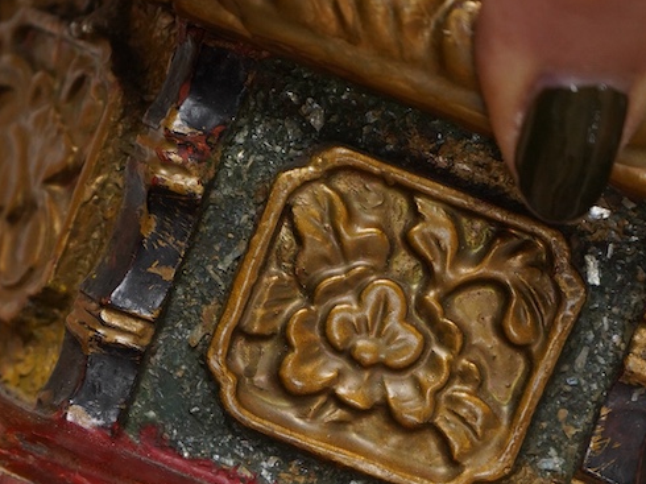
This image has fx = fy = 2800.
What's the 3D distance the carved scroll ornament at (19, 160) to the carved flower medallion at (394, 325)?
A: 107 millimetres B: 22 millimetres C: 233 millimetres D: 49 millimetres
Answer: D: 49 millimetres
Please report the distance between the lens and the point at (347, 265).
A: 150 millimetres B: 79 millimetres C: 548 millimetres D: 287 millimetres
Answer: D: 287 millimetres
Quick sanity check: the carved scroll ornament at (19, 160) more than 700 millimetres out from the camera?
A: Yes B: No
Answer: B: No
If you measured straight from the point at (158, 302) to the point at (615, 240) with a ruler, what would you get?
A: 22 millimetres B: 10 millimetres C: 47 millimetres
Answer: C: 47 millimetres
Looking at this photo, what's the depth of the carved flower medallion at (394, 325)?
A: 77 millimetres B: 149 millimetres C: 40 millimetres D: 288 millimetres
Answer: D: 288 millimetres
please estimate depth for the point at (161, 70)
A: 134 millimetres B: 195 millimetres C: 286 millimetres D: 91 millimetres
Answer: C: 286 millimetres
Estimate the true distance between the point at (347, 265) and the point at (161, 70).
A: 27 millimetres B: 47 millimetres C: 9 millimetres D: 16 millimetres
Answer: A: 27 millimetres
